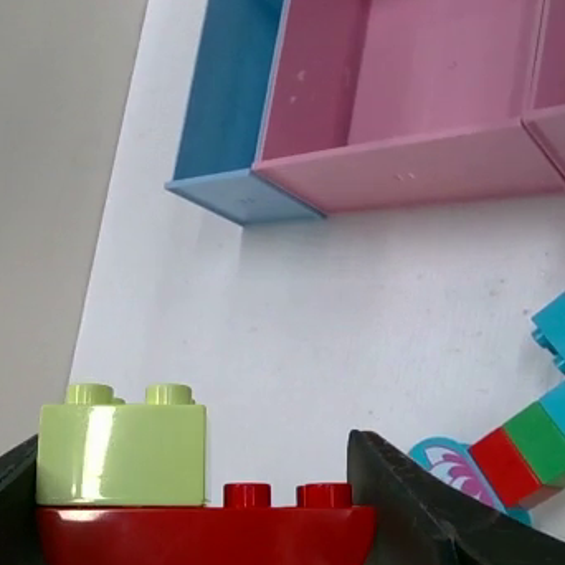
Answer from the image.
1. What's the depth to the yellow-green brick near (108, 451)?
roughly 5 in
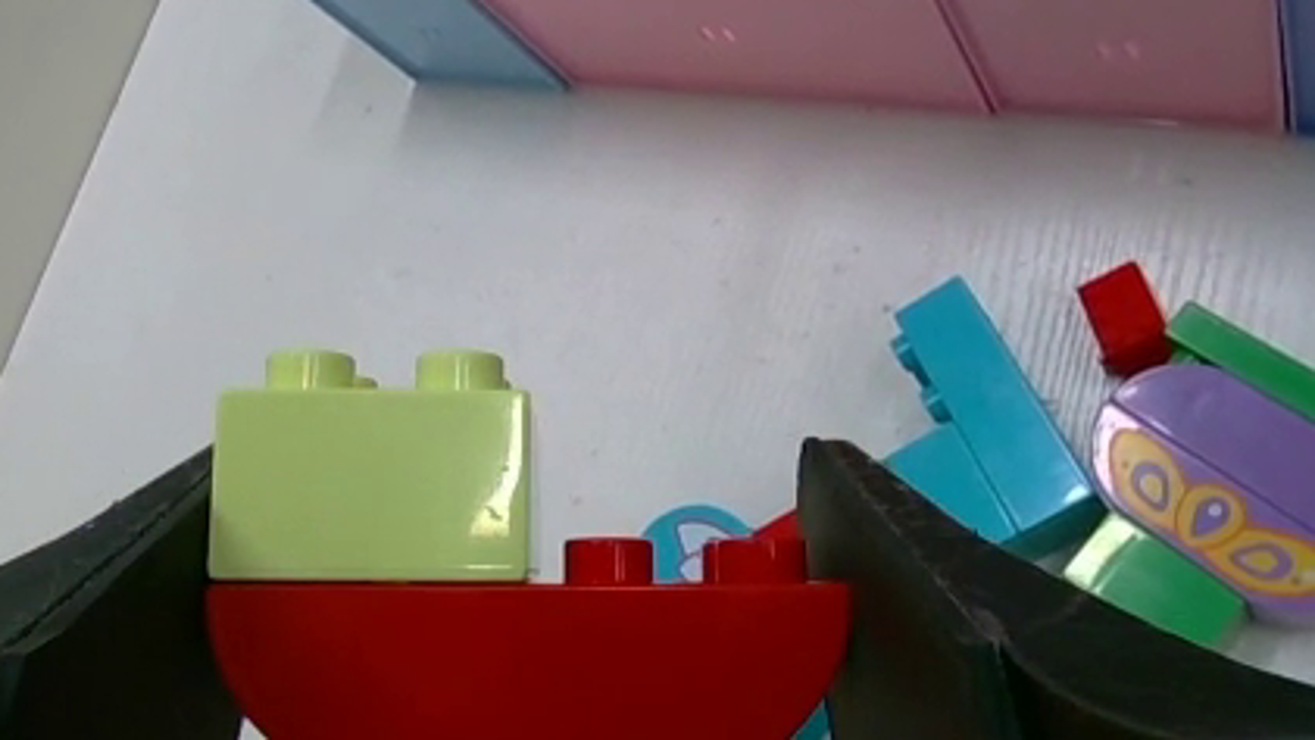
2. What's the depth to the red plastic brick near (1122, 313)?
roughly 12 in
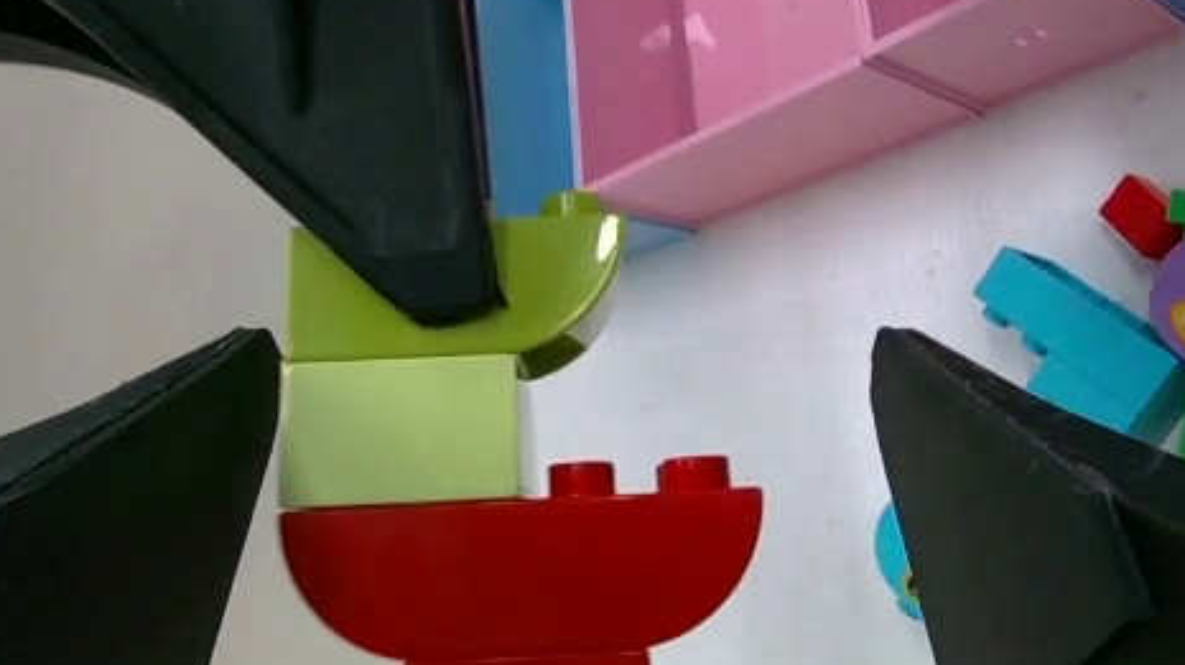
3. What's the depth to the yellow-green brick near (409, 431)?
roughly 5 in
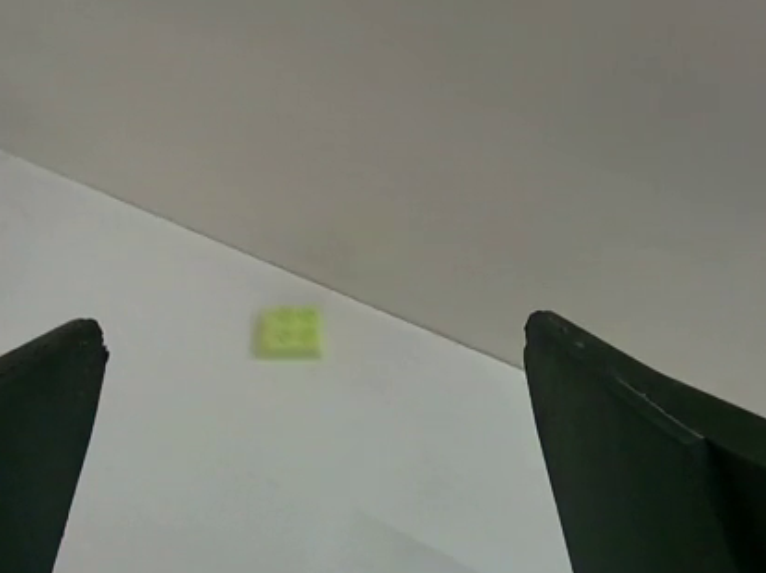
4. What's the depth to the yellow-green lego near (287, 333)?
roughly 20 in
